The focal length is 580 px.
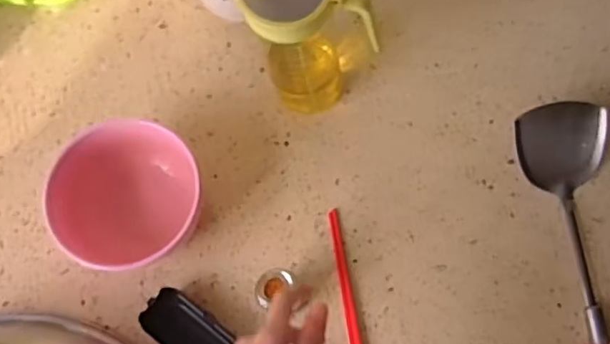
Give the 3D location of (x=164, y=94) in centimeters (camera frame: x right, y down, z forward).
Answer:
(-16.2, -8.9, 70.2)

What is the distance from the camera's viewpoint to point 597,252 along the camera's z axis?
59.2cm

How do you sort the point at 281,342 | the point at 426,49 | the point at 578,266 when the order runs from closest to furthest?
1. the point at 281,342
2. the point at 578,266
3. the point at 426,49

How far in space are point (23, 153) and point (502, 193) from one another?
546mm

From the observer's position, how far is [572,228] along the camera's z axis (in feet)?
1.96

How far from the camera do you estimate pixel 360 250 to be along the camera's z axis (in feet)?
2.03

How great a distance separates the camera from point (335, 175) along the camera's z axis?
646 millimetres

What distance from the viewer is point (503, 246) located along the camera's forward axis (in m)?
0.60

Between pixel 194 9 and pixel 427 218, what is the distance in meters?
0.38

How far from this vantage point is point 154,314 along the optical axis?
0.60 meters

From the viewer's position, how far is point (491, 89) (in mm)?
660

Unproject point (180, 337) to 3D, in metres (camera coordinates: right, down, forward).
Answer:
(-0.127, 0.171, 0.599)

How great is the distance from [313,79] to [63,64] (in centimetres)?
31.3

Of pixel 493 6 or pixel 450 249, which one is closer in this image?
pixel 450 249

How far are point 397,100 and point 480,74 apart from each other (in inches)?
4.16

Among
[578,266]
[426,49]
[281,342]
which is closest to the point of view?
[281,342]

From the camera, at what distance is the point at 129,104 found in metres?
0.71

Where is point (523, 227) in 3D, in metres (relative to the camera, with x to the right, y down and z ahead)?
(0.240, 0.060, 0.606)

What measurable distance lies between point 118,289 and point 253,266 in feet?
0.48

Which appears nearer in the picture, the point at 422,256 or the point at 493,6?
the point at 422,256

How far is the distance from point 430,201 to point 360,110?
0.437 feet

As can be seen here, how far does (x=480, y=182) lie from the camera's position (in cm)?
62.7
